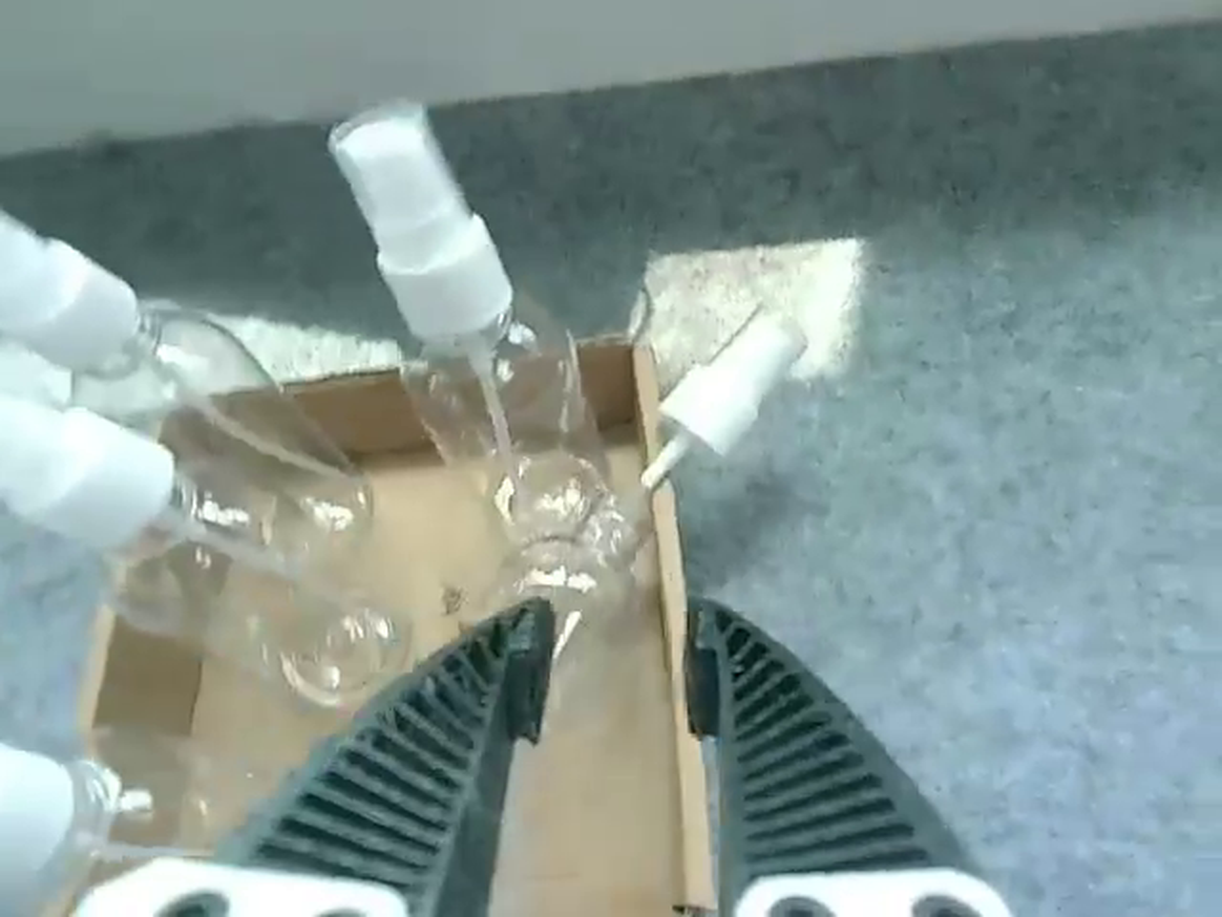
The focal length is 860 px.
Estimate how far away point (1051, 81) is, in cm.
33.6
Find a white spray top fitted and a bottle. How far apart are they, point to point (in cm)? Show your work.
White spray top fitted: pixel (440, 258), depth ≈ 16.3 cm
Bottle: pixel (201, 577), depth ≈ 17.9 cm
Difference in the image plane ≈ 8.2 cm
Depth difference = 17.9 − 16.3 = 1.6 cm
Distance = √(difference in the image plane² + depth difference²) = √(8.2² + 1.6²) = 8.4 cm
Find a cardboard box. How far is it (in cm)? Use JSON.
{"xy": [604, 831], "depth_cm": 22.4}
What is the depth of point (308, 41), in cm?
34.8
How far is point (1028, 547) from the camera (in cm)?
24.9
